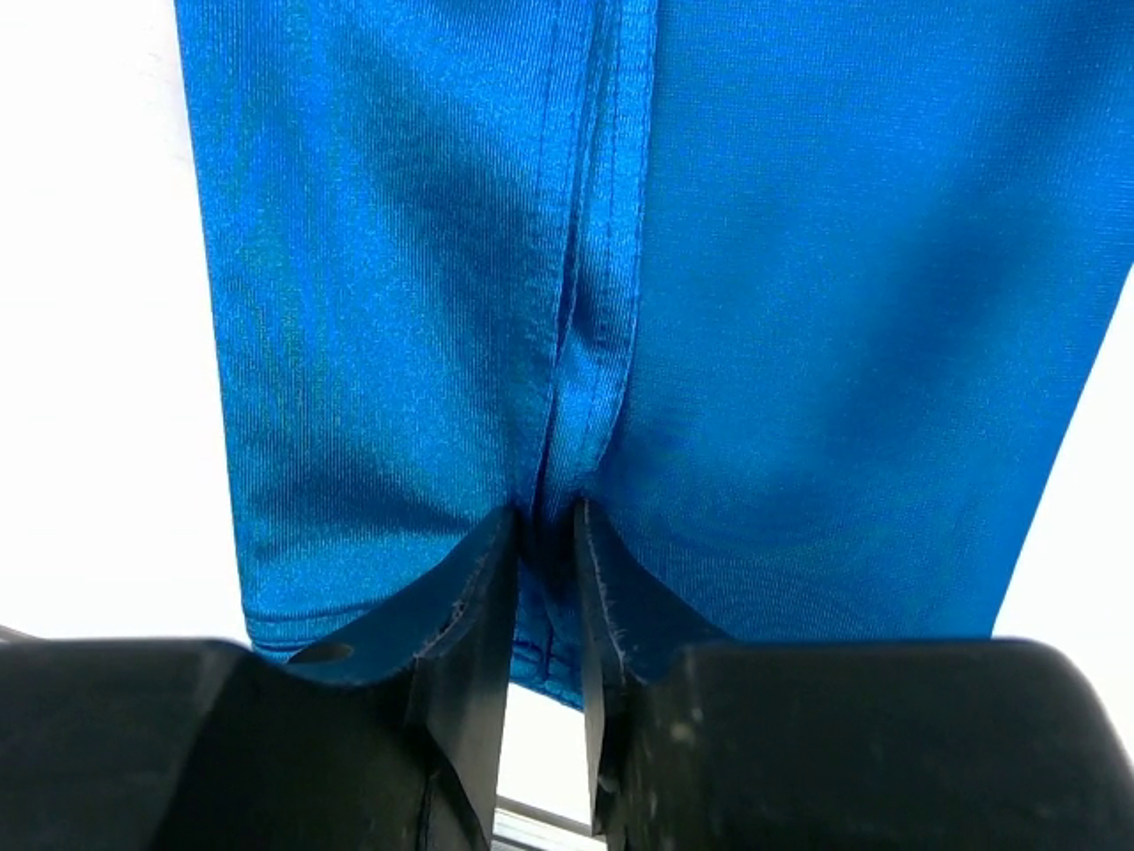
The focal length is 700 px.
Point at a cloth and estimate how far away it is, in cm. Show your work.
Pixel: (757, 275)
Edge pixels: (218, 351), (1095, 351)
Apparent size = 1095 − 218 = 877 px
Actual size ≈ 17.0 cm
Distance = focal length × actual size / apparent size = 700 × 17.0 / 877 = 13.6 cm
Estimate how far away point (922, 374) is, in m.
0.135
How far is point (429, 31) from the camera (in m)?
0.118
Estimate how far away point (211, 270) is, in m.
0.133
